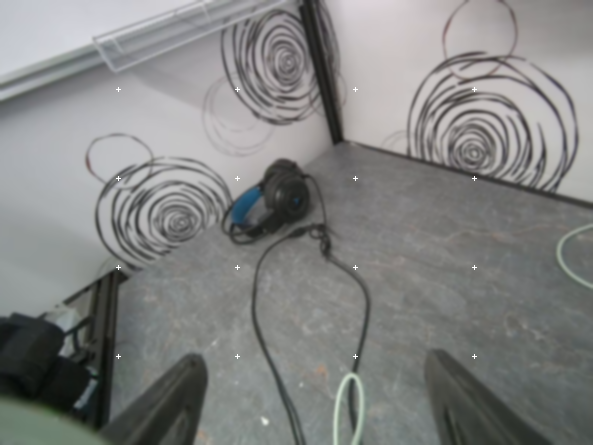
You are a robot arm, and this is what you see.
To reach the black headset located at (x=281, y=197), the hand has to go left.
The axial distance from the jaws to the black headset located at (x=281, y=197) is 40.3 centimetres.
